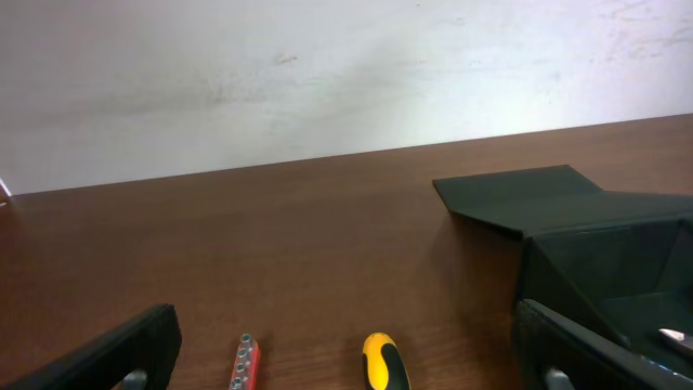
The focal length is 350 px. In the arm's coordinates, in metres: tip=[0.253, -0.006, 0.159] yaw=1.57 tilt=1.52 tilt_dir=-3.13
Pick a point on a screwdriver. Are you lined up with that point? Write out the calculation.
Screwdriver: pixel (383, 364)
Where the gripper would land if lowered vertically: below the image
Error right in the image ~ 0.012 m
Error up in the image ~ 0.085 m
Image right, in the arm's axes = (cos(yaw), sin(yaw)) = (cos(1.57), sin(1.57)) = (0.001, 1.000)
Image up, in the arm's axes = (-sin(yaw), cos(yaw)) = (-1.000, 0.001)
Move = error right * image right + error up * image up = 0.012 * (0.001, 1.000) + 0.085 * (-1.000, 0.001) = (-0.085, 0.012) m
New position = tip + move = (0.253, -0.006) + (-0.085, 0.012) = (0.168, 0.006) m
Distance to move = sqrt((-0.085)**2 + 0.012**2) = 0.086 m
Lined up (within 0.02 m)? 0.086 >= 0.02, so no
